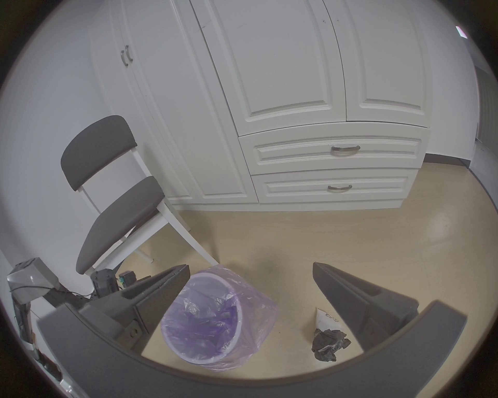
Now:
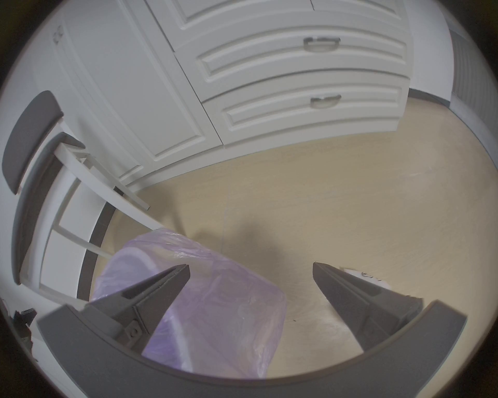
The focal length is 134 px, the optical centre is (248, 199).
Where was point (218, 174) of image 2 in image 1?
[250, 222]
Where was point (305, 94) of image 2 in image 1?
[325, 183]
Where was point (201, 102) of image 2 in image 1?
[251, 175]
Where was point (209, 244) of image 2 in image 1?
[236, 273]
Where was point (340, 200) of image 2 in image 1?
[330, 265]
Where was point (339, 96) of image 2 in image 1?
[351, 186]
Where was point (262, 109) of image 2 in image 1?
[292, 188]
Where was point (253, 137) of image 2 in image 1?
[282, 202]
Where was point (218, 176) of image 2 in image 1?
[250, 224]
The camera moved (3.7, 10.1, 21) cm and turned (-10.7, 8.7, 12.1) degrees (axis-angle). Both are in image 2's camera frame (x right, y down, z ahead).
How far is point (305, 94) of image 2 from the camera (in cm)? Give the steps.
Same point in image 1: (325, 183)
Lens distortion: too large to triangulate
Depth ≈ 33.9 cm
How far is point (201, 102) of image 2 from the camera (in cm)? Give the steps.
Same point in image 1: (251, 175)
Lens distortion: too large to triangulate
Depth ≈ 36.6 cm
